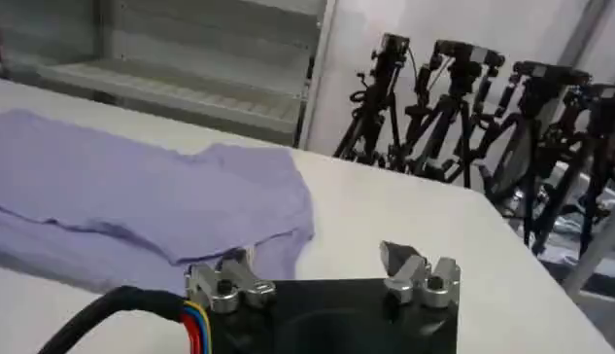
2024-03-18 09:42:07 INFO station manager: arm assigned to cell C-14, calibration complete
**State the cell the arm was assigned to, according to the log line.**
Cell C-14

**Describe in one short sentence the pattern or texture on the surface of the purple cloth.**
The purple cloth is plain, with some soft folds and wrinkles.

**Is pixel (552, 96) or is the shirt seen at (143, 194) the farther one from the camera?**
Pixel (552, 96) sits farther back.

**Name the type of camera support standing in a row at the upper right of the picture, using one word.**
Tripods

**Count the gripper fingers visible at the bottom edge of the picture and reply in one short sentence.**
There are two gripper fingers.

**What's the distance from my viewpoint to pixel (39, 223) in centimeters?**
About 34.0 cm.

